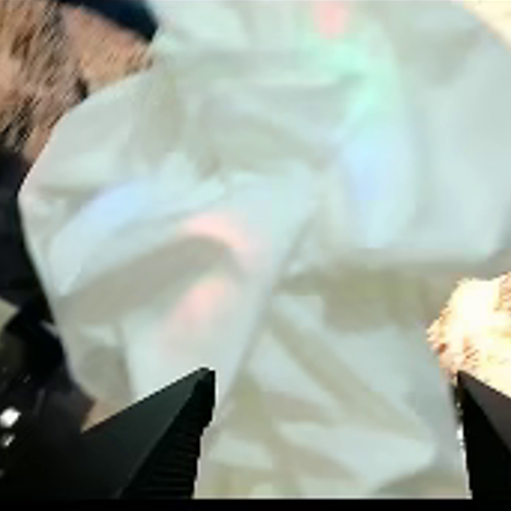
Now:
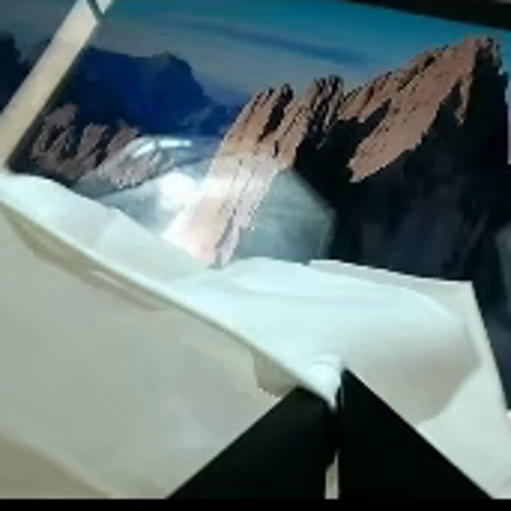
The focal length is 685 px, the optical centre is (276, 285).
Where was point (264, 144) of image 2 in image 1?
out of view
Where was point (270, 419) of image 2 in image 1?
on the gripper
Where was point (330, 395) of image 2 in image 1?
moved
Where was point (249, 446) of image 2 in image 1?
on the gripper
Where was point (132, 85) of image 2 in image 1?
out of view
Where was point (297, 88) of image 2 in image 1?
out of view
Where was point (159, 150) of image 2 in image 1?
out of view
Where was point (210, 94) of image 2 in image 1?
out of view
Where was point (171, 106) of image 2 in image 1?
out of view
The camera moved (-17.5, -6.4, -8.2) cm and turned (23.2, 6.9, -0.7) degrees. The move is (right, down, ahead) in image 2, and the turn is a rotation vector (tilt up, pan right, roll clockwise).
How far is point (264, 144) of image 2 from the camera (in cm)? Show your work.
Match in image 1: out of view, so can't triangulate
Depth by eye ~ 69.2 cm
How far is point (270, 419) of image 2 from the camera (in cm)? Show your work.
Match in image 1: it moves with the camera, so can't triangulate
Depth by eye ~ 13.3 cm
